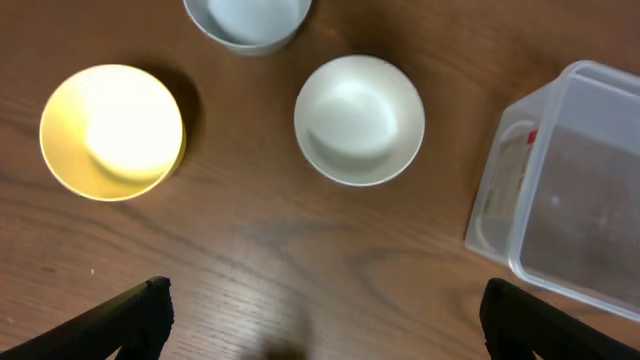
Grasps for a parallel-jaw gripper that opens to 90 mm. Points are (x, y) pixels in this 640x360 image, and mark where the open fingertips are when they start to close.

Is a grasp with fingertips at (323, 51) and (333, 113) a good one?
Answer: Yes

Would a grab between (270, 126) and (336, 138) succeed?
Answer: Yes

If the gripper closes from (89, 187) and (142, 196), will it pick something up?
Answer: No

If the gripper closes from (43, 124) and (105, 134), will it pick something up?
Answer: Yes

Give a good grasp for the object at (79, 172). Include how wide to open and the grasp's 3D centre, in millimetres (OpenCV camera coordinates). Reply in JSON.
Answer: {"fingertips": [[103, 215], [128, 168]], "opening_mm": 49, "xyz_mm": [-192, 10, 301]}

